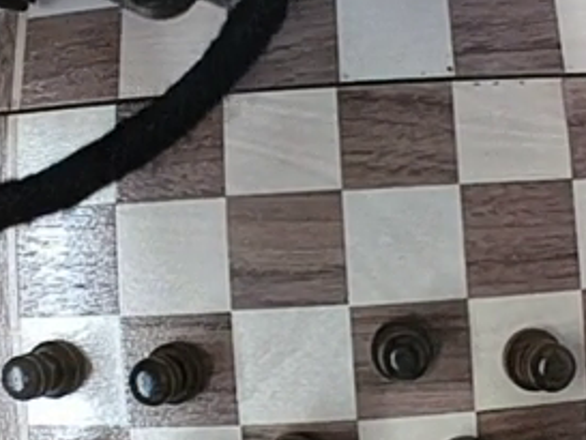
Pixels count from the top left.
Find the depth of the surface at (132, 80).
About 0.199 m.
depth of the surface at (524, 387)
About 0.173 m.
Distance of the surface at (48, 282) relative to the surface at (132, 80)?
About 0.059 m.
How far away does the surface at (207, 438) sit from the point where this was shot?
About 0.188 m.
how far is the surface at (466, 428) from the surface at (524, 387) in real life
About 0.020 m.
Tell me how far it is between the surface at (207, 438) and the surface at (432, 187).
About 0.089 m.
Depth of the surface at (48, 282) from the viewer?
About 0.196 m.
